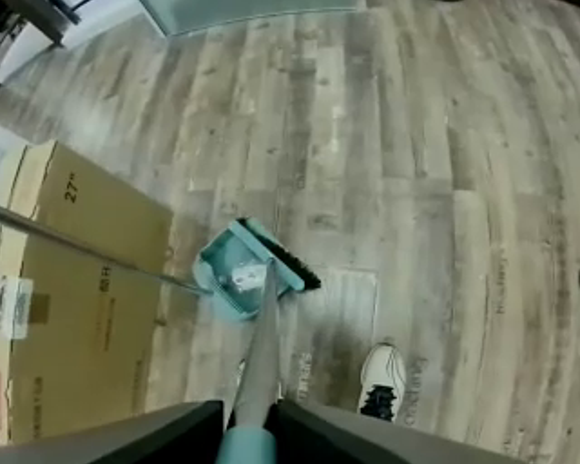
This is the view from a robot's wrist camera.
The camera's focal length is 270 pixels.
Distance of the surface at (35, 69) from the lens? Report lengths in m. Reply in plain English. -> Its depth is about 1.553 m.
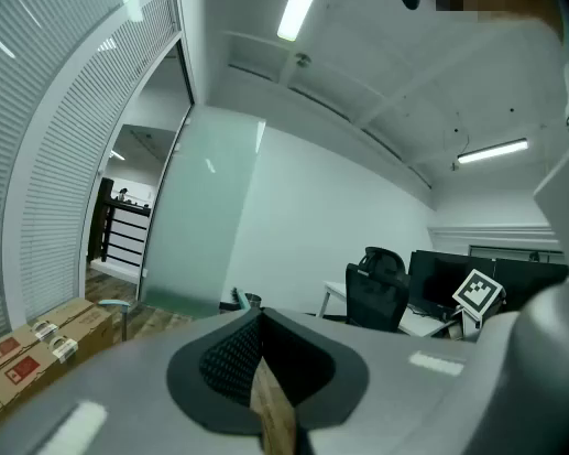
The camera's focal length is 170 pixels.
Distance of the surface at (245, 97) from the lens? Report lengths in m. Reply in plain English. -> Its depth is about 2.185 m.
